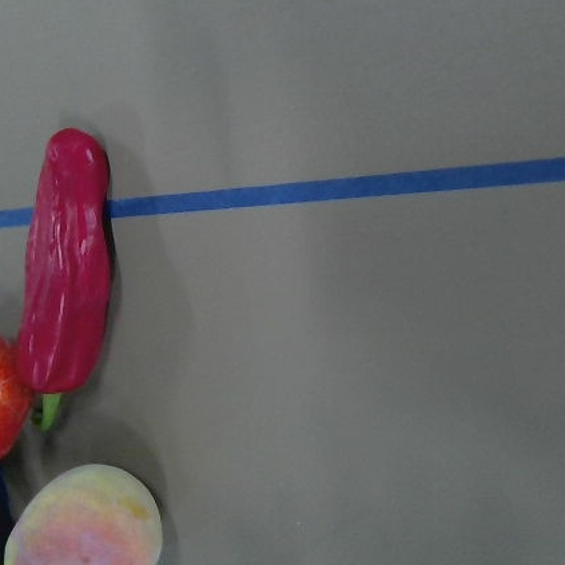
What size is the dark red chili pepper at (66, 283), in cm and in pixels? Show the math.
Actual span: about 13.6 cm
Edges: (56, 393), (81, 131)
Span in pixels = sqrt((81 - 56)^2 + (393 - 131)^2) = 263 px
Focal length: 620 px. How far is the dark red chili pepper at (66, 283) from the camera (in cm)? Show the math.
Depth = focal length * actual span / span in pixels = 620 * 13.6 / 263 = 32.1 cm
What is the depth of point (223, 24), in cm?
28.8
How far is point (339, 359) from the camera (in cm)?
30.4
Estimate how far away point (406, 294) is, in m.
0.287
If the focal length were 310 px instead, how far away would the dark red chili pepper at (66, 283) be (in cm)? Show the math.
Depth = focal length * actual span / span in pixels = 310 * 13.6 / 263 = 16.0 cm
